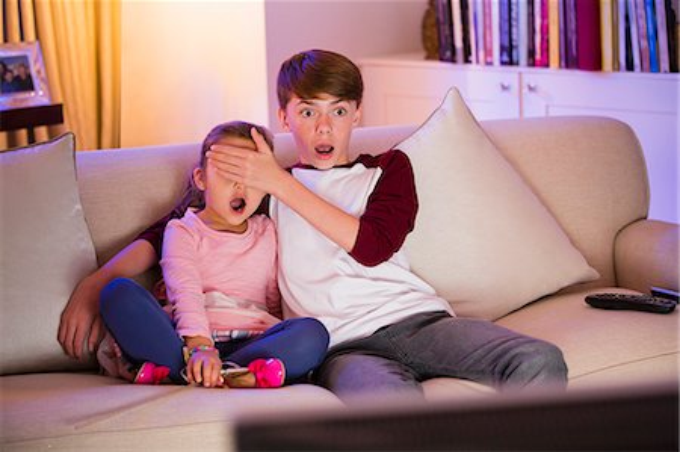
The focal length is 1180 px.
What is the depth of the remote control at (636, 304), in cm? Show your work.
Edges: (584, 299), (676, 305)
True span across the line of sight ≈ 18.6 cm
Span in the image = sqrt((676 - 584)^2 + (305 - 299)^2) = 92 px
Distance from the camera = focal length * true span / span in the image = 1180 * 18.6 / 92 = 238.6 cm
